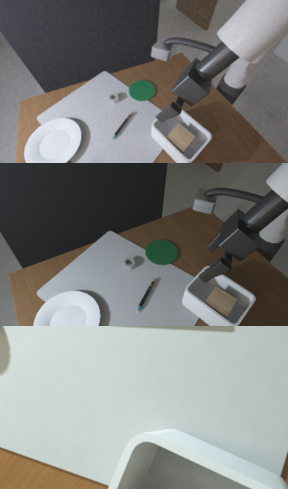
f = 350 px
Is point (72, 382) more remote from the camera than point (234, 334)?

yep

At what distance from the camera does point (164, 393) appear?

10.5 in

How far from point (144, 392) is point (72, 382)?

2.5 in

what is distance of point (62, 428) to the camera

11.5 in

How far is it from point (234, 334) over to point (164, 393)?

2.7 in

